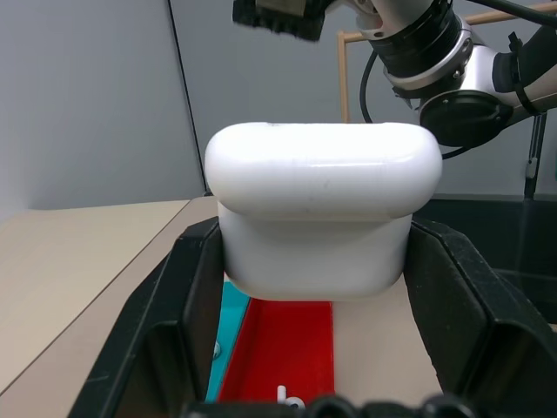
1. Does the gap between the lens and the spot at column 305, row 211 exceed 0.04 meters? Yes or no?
yes
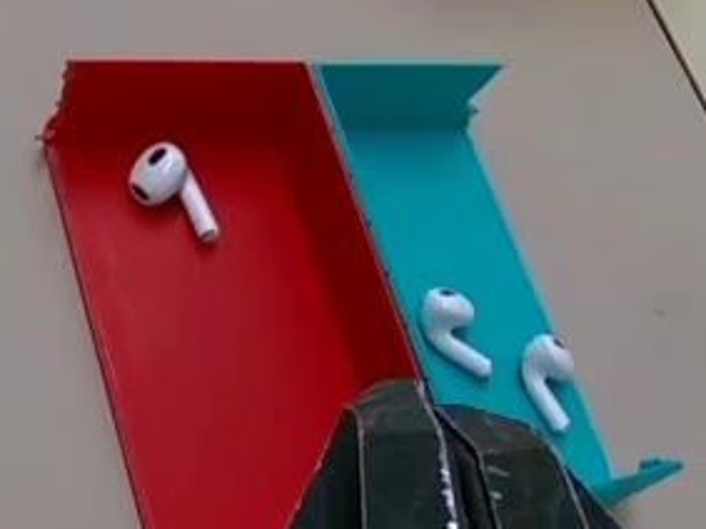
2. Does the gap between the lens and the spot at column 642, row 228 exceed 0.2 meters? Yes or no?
yes
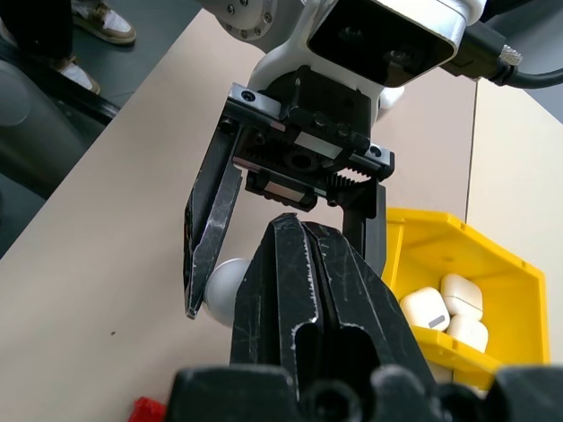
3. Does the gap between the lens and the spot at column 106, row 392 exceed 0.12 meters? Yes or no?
yes
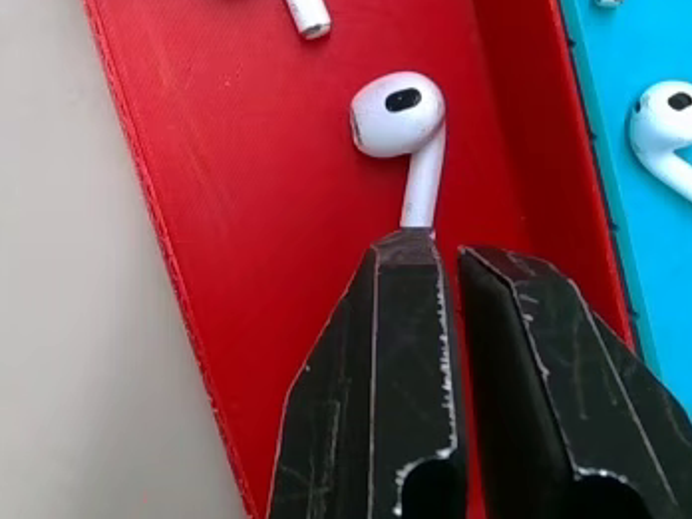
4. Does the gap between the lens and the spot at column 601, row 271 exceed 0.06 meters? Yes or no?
yes
